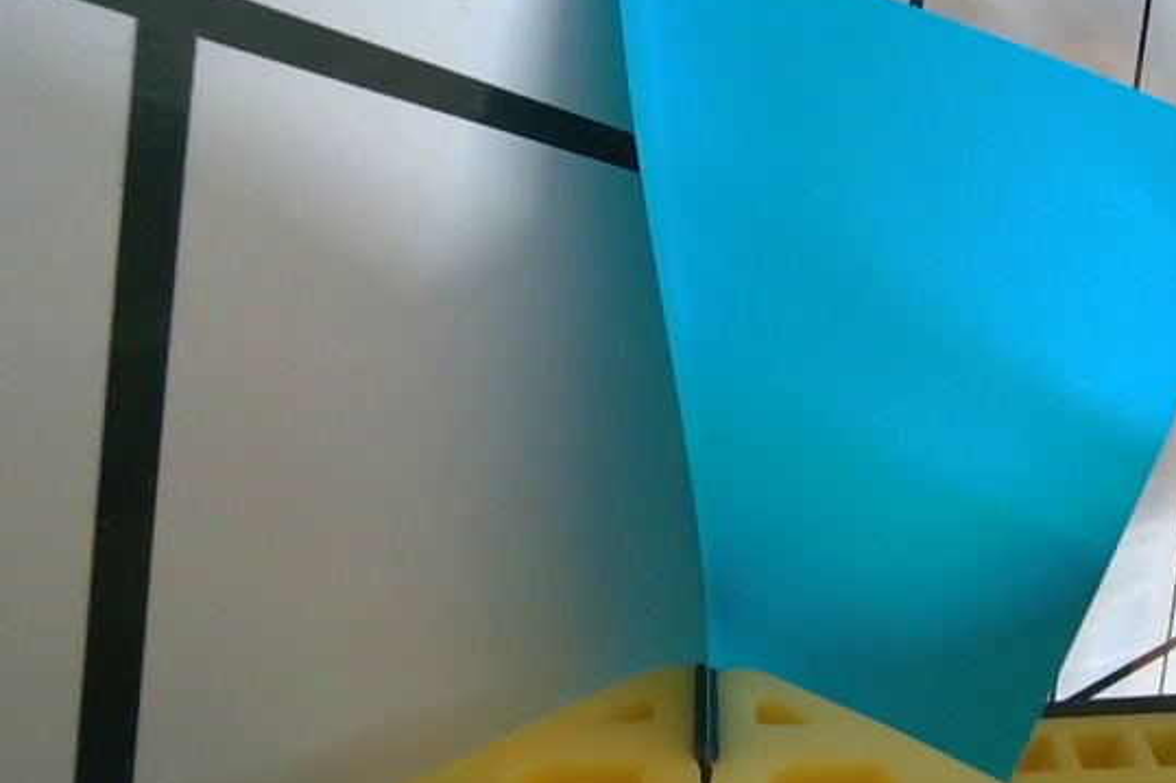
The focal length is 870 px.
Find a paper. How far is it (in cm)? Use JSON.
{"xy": [952, 256], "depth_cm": 10.6}
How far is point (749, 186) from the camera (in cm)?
10.0
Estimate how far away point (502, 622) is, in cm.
9.1
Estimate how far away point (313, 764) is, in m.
0.08
